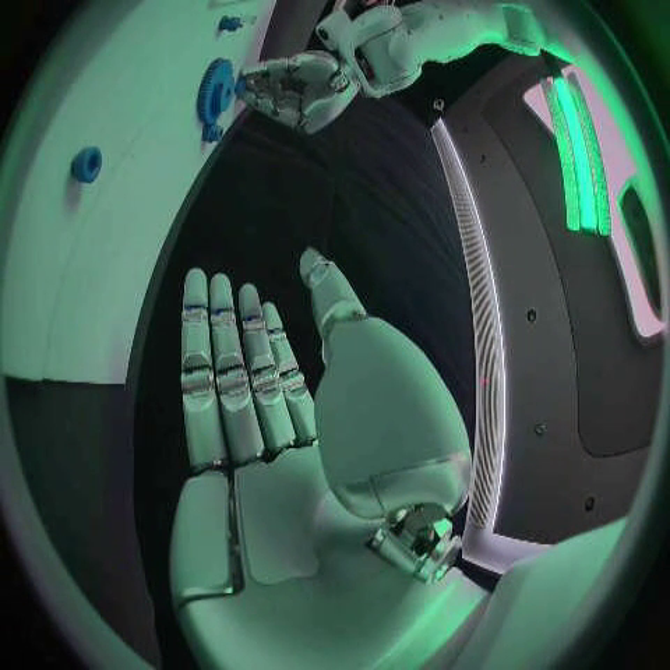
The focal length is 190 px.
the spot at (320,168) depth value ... 72.1 centimetres
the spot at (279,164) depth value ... 61.6 centimetres
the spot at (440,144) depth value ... 160.1 centimetres
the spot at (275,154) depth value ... 61.2 centimetres
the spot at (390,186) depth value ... 97.0 centimetres
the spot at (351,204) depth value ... 77.8 centimetres
